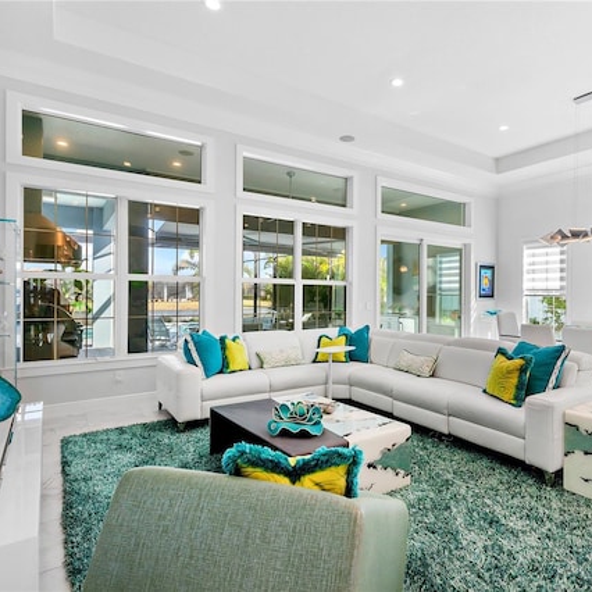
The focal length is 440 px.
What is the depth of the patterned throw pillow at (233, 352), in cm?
435.5
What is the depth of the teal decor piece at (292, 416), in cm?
276.0
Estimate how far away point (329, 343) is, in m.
4.934
